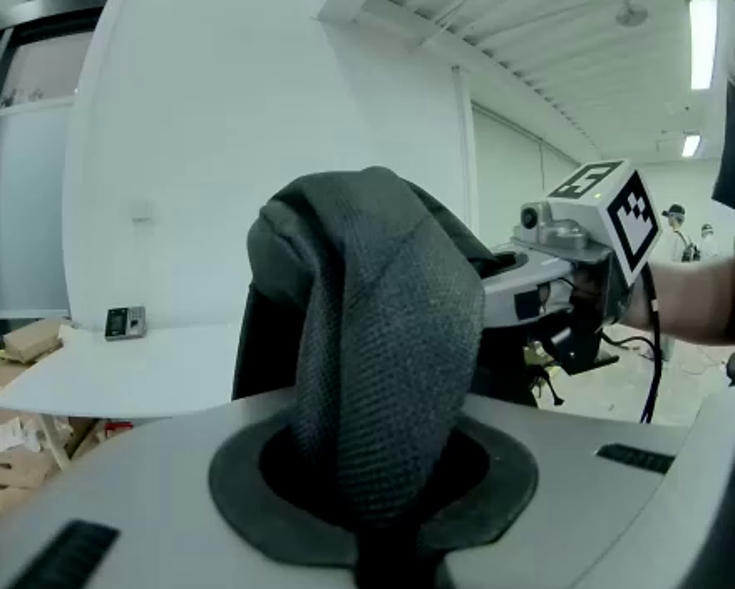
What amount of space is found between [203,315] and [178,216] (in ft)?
1.506

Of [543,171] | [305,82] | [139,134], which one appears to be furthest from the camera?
[543,171]

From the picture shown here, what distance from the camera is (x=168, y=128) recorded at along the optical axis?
0.790 m

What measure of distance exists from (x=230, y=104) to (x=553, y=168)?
153.36 inches

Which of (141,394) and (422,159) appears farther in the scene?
(422,159)

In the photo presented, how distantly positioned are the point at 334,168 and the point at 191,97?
0.790 meters

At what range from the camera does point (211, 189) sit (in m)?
0.956

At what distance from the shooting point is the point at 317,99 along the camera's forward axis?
1083 millimetres

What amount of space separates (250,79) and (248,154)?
40.6cm

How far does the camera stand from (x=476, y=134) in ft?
6.216

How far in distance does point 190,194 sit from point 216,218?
0.162 m

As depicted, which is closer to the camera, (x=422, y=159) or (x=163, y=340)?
(x=163, y=340)

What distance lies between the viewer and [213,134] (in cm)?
89.7

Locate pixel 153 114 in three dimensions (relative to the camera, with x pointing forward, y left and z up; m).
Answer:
(0.737, 0.963, 0.770)

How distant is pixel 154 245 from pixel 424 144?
1643mm

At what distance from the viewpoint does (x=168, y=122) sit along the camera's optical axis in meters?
0.782

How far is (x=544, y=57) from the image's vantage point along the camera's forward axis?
135.5cm

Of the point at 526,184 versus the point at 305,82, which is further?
the point at 526,184

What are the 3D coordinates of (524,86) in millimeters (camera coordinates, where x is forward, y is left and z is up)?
(1817, -1650, 2079)

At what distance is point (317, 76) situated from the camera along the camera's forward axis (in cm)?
104.6

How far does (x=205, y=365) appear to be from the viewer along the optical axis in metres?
0.681

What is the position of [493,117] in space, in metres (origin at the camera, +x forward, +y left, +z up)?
(1.990, -1.271, 1.719)

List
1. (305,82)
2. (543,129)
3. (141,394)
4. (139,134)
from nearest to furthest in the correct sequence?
(141,394) → (139,134) → (305,82) → (543,129)
